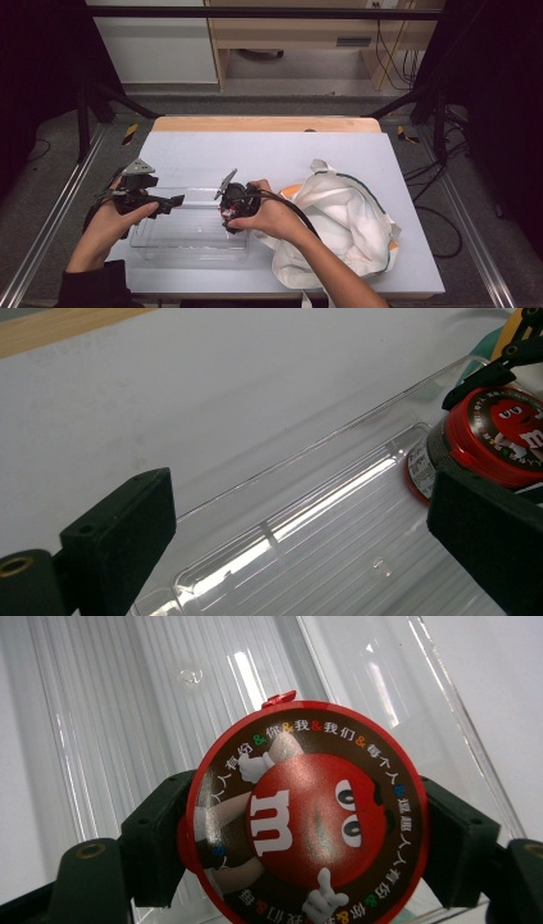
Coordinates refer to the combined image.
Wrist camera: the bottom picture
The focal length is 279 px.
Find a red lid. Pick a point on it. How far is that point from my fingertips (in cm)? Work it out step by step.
Where the fingertips would meet: pixel (292, 786), depth ≈ 11.2 cm
Red lid: pixel (308, 828), depth ≈ 6.1 cm
Ahead = object depth - fingertip depth = 6.1 - 11.2 = -5.1 cm
Right of the fingertips ≈ -0.1 cm
Down from the fingertips ≈ 0.6 cm
Distance = sqrt(ahead^2 + right^2 + down^2) = sqrt((-5.1)^2 + (-0.1)^2 + 0.6^2) = 5.1 cm
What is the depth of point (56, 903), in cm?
4.8
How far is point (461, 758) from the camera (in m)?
0.165
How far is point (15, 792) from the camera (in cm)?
14.2
